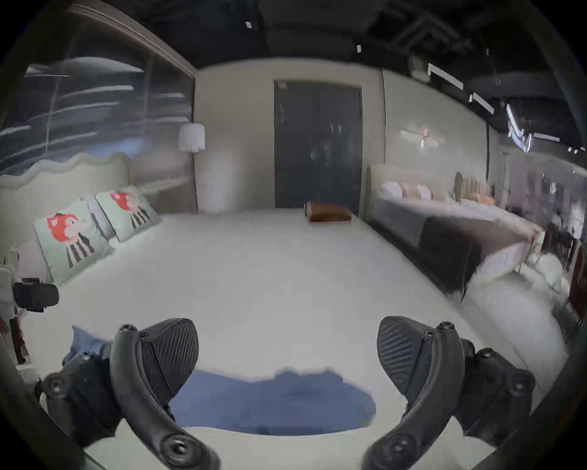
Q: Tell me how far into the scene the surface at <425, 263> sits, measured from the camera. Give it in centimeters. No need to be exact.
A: 145 centimeters
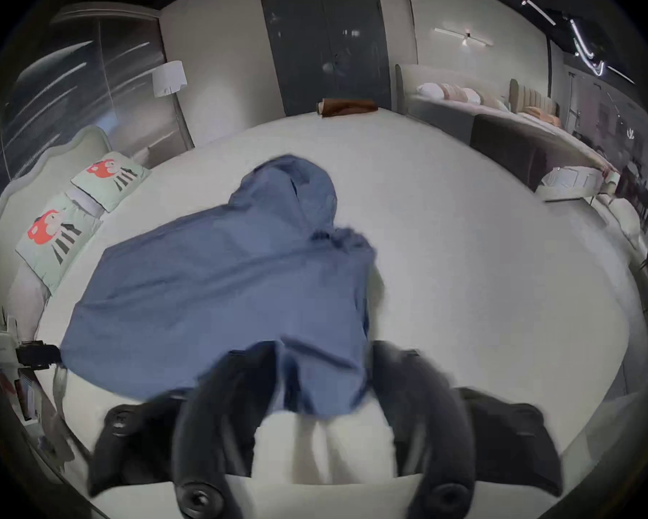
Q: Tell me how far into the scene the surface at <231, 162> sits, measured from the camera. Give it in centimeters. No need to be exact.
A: 53 centimeters
